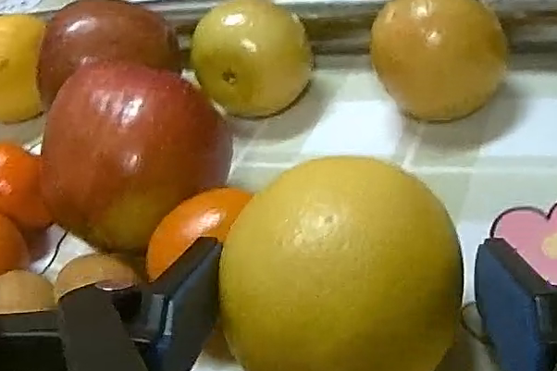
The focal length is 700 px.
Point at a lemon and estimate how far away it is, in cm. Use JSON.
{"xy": [1, 52], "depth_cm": 30.1}
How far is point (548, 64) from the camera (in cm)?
25.7
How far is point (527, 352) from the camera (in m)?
0.102
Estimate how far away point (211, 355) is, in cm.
17.9
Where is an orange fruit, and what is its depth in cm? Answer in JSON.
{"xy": [206, 215], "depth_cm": 18.1}
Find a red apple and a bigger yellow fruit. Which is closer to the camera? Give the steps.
Red apple: pixel (134, 140), depth ≈ 19.2 cm
Bigger yellow fruit: pixel (340, 265), depth ≈ 11.8 cm
Comparison: 11.8 < 19.2
Closer to the camera: bigger yellow fruit
